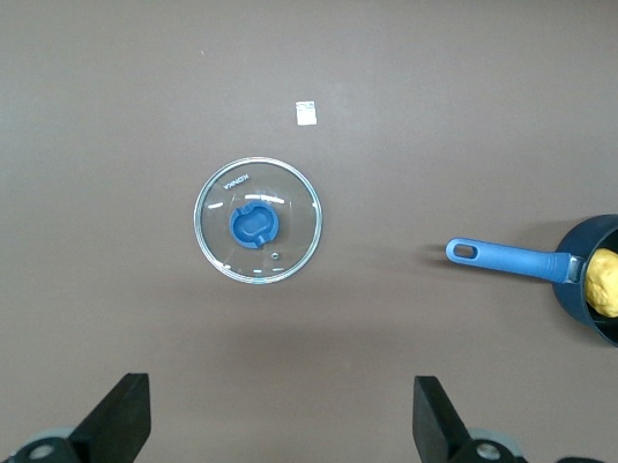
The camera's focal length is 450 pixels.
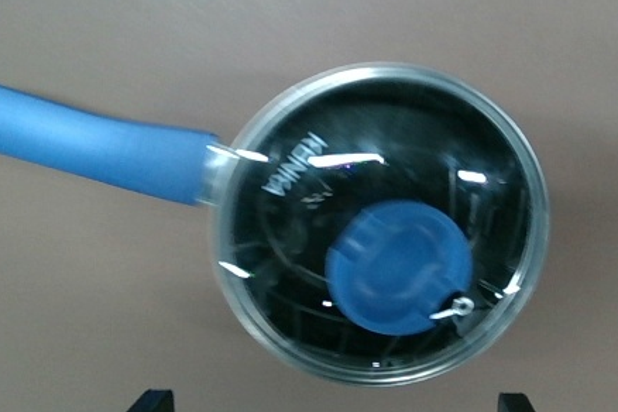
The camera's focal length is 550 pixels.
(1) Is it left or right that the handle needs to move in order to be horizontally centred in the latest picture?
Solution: Right
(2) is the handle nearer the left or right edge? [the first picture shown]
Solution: Right
